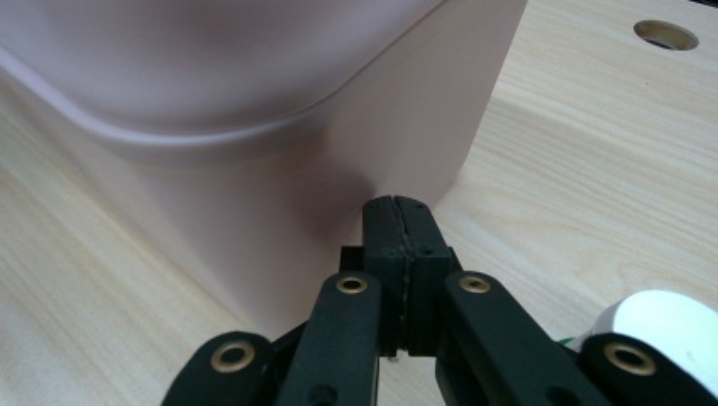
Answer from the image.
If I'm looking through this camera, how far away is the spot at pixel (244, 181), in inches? Approximately 2.8 in.
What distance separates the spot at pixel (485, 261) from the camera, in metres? Approximately 0.180 m.
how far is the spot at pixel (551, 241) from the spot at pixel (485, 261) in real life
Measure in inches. Approximately 1.5 in.
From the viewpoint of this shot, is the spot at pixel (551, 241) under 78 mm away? Nope.
